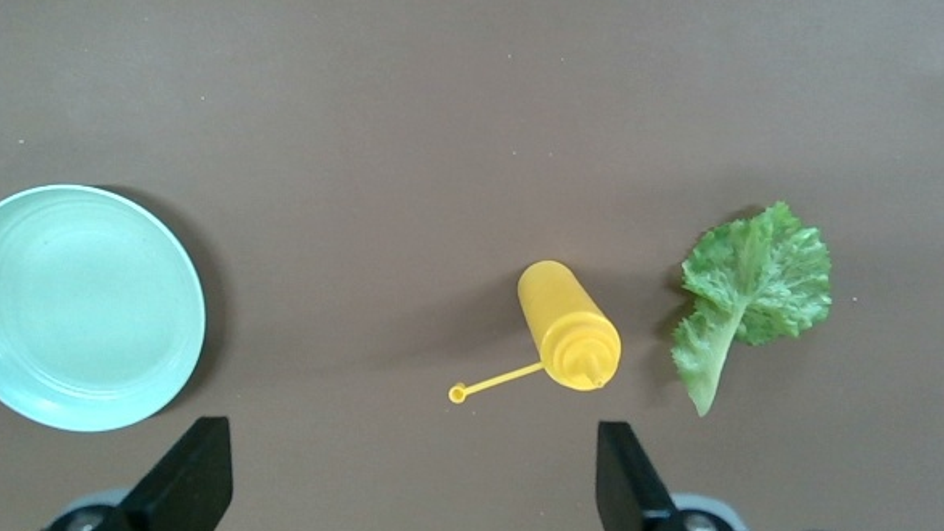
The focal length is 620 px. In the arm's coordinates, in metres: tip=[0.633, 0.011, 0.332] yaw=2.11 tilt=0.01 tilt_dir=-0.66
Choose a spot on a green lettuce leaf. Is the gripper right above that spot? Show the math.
Green lettuce leaf: at (755, 274)
Where the gripper would land: (446, 233)
Error right in the image ≈ 0.243 m
Error up in the image ≈ -0.035 m
Image right, in the arm's axes = (cos(yaw), sin(yaw)) = (cos(2.11), sin(2.11)) = (-0.513, 0.858)
Image up, in the arm's axes = (-sin(yaw), cos(yaw)) = (-0.858, -0.513)
Move = error right × image right + error up × image up = 0.243 × (-0.513, 0.858) + (-0.035) × (-0.858, -0.513) = (-0.095, 0.226) m
Target = tip + move = (0.633, 0.011) + (-0.095, 0.226) = (0.538, 0.237) m
Length of the move = √((-0.095)² + 0.226²) = 0.245 m
Lined up (within 0.02 m)? 0.245 ≥ 0.02, so no
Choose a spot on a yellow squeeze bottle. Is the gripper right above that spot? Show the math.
Yellow squeeze bottle: at (576, 338)
Where the gripper would land: (446, 233)
Error right in the image ≈ 0.077 m
Error up in the image ≈ -0.040 m
Image right, in the arm's axes = (cos(yaw), sin(yaw)) = (cos(2.11), sin(2.11)) = (-0.513, 0.858)
Image up, in the arm's axes = (-sin(yaw), cos(yaw)) = (-0.858, -0.513)
Move = error right × image right + error up × image up = 0.077 × (-0.513, 0.858) + (-0.040) × (-0.858, -0.513) = (-0.005, 0.087) m
Target = tip + move = (0.633, 0.011) + (-0.005, 0.087) = (0.628, 0.098) m
Length of the move = √((-0.005)² + 0.087²) = 0.087 m
Lined up (within 0.02 m)? 0.087 ≥ 0.02, so no
